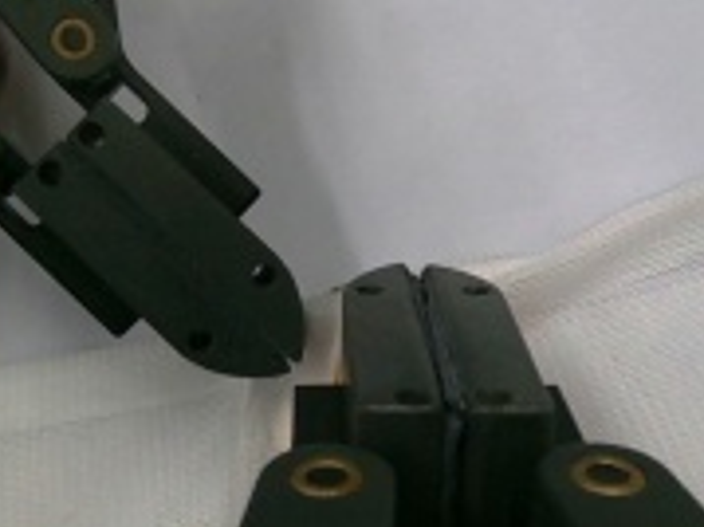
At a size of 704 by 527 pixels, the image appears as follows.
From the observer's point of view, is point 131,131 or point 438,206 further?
point 438,206

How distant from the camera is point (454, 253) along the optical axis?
0.434ft

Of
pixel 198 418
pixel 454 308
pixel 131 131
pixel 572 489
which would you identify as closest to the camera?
pixel 572 489

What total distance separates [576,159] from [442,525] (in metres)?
0.081

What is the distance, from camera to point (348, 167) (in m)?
0.146

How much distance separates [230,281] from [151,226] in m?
0.012

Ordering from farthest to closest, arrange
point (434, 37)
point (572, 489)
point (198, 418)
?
point (434, 37)
point (198, 418)
point (572, 489)

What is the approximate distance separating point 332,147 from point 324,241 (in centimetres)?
1.9

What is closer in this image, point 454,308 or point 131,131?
point 454,308

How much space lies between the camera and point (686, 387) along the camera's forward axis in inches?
4.39

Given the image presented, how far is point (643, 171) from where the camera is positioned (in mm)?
132

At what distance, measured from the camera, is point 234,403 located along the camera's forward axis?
126 millimetres

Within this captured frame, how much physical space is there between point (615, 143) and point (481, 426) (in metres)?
0.083

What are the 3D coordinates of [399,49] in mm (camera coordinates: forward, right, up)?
(157, 9, 39)

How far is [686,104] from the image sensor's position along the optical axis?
0.136 m

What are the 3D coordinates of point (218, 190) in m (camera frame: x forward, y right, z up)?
(0.114, -0.018, 0.010)

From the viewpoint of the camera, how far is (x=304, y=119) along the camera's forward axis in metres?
0.153

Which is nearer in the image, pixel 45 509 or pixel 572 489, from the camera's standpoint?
pixel 572 489

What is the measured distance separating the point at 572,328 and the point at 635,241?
17 millimetres

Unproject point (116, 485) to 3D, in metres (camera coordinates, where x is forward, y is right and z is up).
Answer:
(0.124, -0.034, -0.032)

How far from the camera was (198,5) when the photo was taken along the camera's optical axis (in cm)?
17.5

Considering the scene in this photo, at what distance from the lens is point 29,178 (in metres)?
0.102
